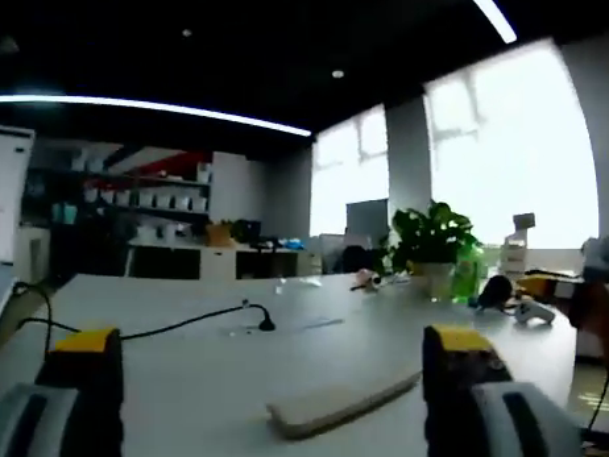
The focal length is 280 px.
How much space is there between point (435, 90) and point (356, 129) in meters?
1.312

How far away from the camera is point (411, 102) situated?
269.9 centimetres

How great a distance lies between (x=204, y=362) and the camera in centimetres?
38.8

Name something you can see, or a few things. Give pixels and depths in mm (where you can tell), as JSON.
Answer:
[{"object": "white counter", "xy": [240, 423], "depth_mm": 250}, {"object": "cutlery case", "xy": [343, 404], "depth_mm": 281}, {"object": "black cable", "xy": [181, 322]}]

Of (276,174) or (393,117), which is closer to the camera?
(393,117)

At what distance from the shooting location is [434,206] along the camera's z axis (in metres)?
0.970

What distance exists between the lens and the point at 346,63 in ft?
8.573

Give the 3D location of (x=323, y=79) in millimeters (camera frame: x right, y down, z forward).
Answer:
(265, -1774, 2971)

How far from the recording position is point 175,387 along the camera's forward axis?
298mm

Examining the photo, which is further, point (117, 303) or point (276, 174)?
point (276, 174)

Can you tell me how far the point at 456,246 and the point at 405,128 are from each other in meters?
2.308

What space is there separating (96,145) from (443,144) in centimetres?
521.9

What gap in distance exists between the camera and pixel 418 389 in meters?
0.329

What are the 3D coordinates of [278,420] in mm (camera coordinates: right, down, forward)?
(-22, 213, 249)

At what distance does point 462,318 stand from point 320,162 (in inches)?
148.10

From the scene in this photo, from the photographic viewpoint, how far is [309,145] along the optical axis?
4448 mm

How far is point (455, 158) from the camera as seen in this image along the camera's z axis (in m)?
2.321
